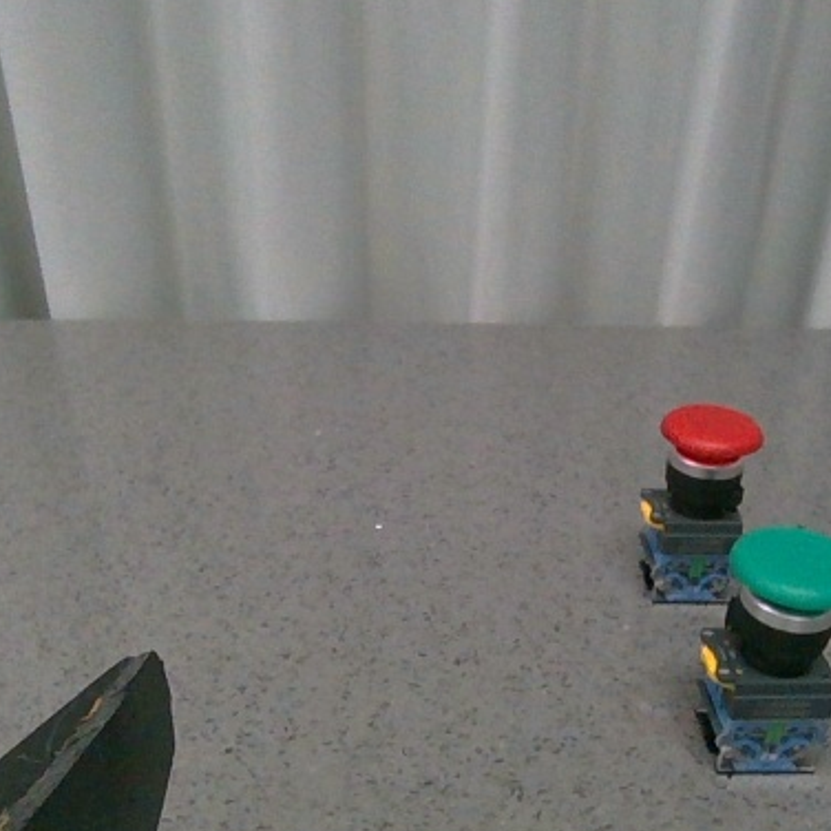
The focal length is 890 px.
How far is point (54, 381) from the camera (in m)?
0.583
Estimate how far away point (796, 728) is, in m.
0.279
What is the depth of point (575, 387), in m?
0.572
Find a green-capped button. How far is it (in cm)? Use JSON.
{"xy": [794, 569], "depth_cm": 25.9}
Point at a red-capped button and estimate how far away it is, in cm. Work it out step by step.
Position in the image: (712, 436)
Edges: (664, 435), (763, 435)
Size in pixels = 763 - 664 = 99 px
Physical size ≈ 3.7 cm
Depth = focal length * physical size / size in pixels = 890 * 3.7 / 99 = 33.3 cm
